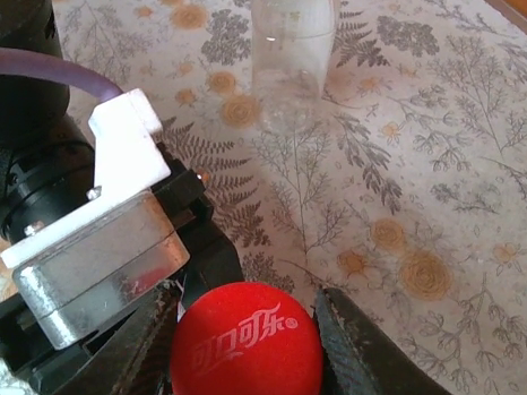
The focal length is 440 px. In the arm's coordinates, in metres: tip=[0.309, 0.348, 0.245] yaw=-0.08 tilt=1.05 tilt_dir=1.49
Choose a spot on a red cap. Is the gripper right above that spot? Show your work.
Red cap: at (247, 346)
Going straight down, the gripper lands at: (246, 312)
Offset right in the picture ≈ 0.000 m
Offset up in the picture ≈ -0.010 m
Picture right, in the arm's axes = (cos(yaw), sin(yaw)) = (cos(-0.08), sin(-0.08)) = (0.997, -0.080)
Picture up, in the arm's axes = (-sin(yaw), cos(yaw)) = (0.080, 0.997)
Move = offset right × picture right + offset up × picture up = 0.000 × (0.997, -0.080) + (-0.010) × (0.080, 0.997) = (-0.001, -0.010) m
Goal = tip + move = (0.309, 0.348) + (-0.001, -0.010) = (0.308, 0.338) m
Distance to move = √((-0.001)² + (-0.010)²) = 0.010 m
Lined up (within 0.02 m)? 0.010 < 0.02, so yes
